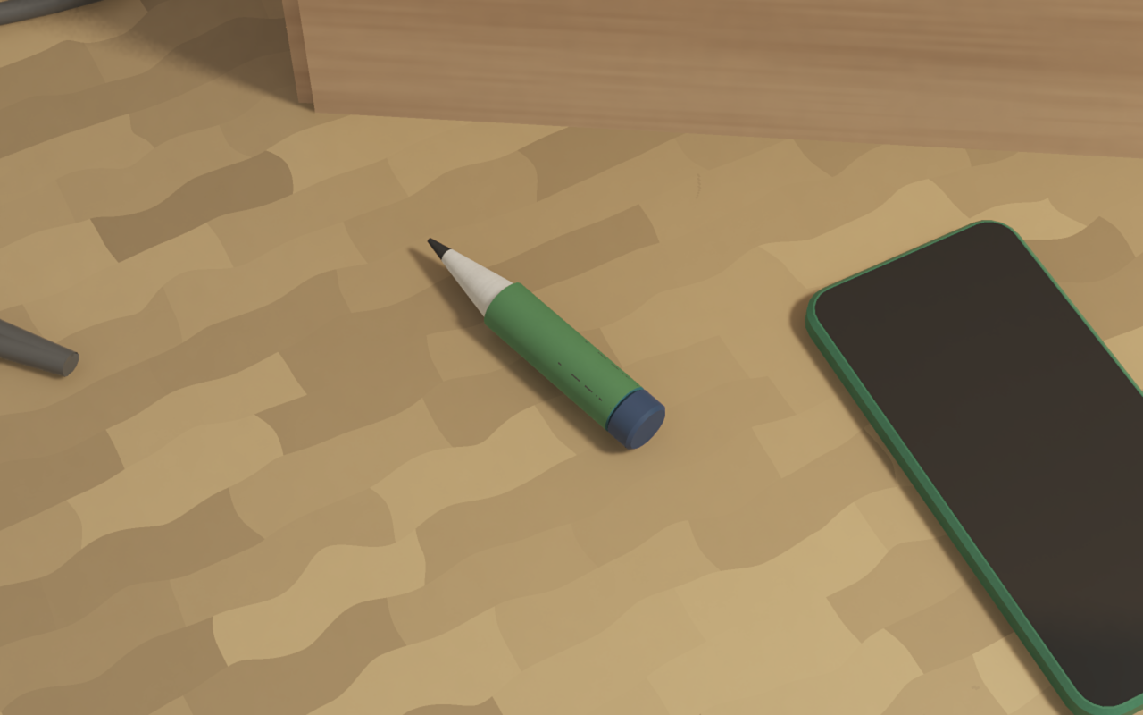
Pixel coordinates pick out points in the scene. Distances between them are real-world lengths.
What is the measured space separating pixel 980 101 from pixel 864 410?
0.102 metres

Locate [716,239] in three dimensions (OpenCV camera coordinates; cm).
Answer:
(4.2, -3.4, 57.8)

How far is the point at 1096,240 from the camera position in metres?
0.578

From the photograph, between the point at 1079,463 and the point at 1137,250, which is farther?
the point at 1137,250

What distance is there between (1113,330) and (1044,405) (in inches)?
1.56

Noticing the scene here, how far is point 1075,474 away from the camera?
0.527 meters

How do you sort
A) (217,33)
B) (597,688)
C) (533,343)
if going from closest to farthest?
(597,688) < (533,343) < (217,33)

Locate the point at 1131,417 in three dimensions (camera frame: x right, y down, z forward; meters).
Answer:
(0.149, 0.016, 0.537)

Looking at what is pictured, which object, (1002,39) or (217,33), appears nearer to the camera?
(1002,39)

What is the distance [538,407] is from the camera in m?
0.547

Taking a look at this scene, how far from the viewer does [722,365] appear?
554 mm

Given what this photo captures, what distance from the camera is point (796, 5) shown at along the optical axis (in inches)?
21.64

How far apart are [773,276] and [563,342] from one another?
0.070 m

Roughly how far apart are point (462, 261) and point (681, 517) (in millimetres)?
96

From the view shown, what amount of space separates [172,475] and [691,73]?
184mm

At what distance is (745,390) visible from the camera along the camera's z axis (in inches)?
21.66

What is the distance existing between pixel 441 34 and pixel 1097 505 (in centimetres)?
22.1

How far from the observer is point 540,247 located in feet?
1.888

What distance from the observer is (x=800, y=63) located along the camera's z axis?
569 mm

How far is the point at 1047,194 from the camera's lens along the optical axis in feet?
1.926

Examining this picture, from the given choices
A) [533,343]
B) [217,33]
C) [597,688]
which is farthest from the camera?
[217,33]

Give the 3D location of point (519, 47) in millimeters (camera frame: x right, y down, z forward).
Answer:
(-15, -88, 571)
